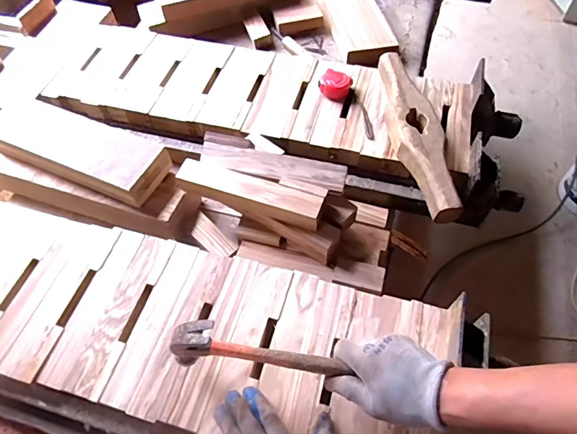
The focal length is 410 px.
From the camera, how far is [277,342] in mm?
591

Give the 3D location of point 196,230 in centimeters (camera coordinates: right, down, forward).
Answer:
(-16.8, 2.5, 75.2)

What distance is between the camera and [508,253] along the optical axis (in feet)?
5.084

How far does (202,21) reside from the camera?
1077mm

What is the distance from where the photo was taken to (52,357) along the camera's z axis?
22.79 inches

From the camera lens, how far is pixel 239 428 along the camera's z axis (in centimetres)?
50.7

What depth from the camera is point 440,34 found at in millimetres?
2266

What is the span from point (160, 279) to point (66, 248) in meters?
0.171

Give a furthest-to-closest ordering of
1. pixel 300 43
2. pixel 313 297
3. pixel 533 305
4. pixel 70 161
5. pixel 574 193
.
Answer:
pixel 574 193 → pixel 533 305 → pixel 300 43 → pixel 70 161 → pixel 313 297

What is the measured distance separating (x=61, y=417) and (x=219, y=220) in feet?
1.330

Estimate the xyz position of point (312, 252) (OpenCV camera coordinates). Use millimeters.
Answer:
(40, 60, 694)

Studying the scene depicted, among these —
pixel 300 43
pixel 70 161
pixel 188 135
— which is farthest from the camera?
pixel 300 43

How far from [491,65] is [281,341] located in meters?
2.210

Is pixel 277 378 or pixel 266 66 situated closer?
pixel 277 378

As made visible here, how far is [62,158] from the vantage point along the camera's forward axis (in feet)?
2.398

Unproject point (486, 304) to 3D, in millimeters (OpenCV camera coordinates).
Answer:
(720, 318, 1503)

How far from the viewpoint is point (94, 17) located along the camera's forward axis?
1001mm

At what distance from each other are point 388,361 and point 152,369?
325mm

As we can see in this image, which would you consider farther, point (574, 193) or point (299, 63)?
point (574, 193)

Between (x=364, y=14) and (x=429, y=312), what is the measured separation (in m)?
0.815

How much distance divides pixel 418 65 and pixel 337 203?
1.813 ft

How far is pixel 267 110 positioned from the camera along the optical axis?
2.744ft

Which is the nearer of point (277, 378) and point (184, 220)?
point (277, 378)
